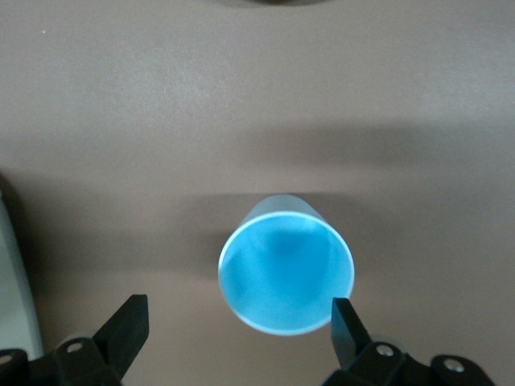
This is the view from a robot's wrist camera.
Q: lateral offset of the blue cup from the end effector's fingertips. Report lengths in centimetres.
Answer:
My estimate is 3.1 cm to the right.
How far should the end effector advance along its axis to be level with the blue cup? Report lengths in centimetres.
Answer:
9.1 cm from the fingertips.
